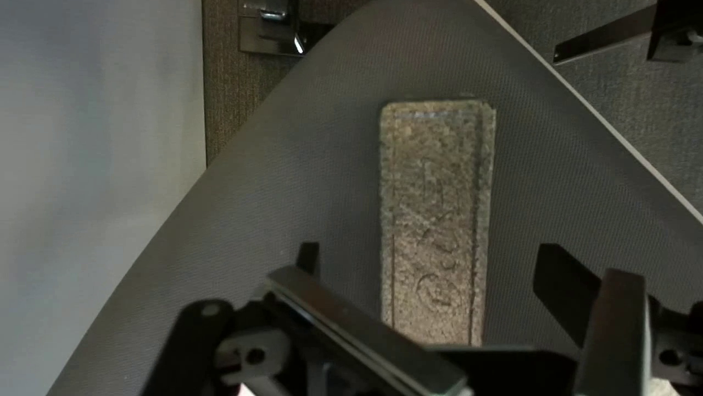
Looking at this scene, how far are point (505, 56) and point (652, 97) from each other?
34.87 inches

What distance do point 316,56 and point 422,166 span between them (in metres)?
0.08

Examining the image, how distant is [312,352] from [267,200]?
0.14 metres

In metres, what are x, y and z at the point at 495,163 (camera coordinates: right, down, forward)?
(0.076, -0.020, 0.215)

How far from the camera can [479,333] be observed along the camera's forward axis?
0.714ft

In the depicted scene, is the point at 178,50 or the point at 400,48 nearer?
the point at 400,48

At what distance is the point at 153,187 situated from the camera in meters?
0.71

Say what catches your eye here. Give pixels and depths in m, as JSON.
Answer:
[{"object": "duster", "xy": [437, 209], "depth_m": 0.219}, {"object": "dark chair seat", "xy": [308, 181], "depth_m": 0.220}]

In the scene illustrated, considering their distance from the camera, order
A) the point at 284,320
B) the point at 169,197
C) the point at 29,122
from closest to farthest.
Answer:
the point at 284,320 → the point at 29,122 → the point at 169,197

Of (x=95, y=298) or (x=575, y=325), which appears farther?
(x=95, y=298)

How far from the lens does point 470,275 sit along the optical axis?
220 mm

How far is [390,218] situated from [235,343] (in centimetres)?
13.6

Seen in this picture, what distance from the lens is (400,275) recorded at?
223mm

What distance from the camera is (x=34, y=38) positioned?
433mm

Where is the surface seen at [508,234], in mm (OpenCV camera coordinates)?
(84, 19, 217)

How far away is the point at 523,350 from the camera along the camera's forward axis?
94 mm

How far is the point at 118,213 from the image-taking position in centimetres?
60.8

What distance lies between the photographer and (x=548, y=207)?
0.22 m
